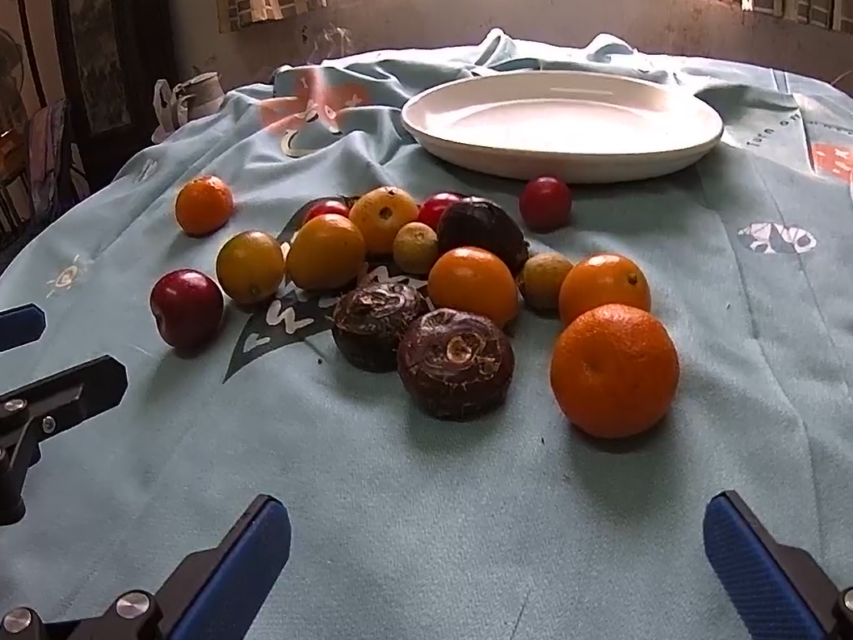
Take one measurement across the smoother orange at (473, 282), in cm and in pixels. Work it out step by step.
Real size ~ 3.8 cm
Edge pixels: (431, 269), (518, 296)
Apparent size = sqrt((518 - 431)**2 + (296 - 269)**2) = 91 px
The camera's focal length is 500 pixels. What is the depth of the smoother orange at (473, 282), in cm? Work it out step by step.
Distance from the camera = focal length * real size / apparent size = 500 * 3.8 / 91 = 20.9 cm
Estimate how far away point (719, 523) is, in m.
0.103
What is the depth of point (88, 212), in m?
0.347
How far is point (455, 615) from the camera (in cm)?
12.5
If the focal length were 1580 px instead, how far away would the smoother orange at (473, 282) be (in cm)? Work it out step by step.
Distance from the camera = focal length * real size / apparent size = 1580 * 3.8 / 91 = 66.0 cm
